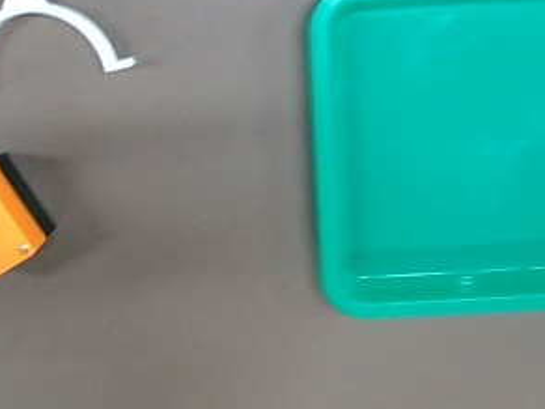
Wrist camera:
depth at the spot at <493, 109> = 569 millimetres
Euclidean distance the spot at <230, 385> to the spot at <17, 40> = 340 millimetres
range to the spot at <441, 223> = 593 millimetres
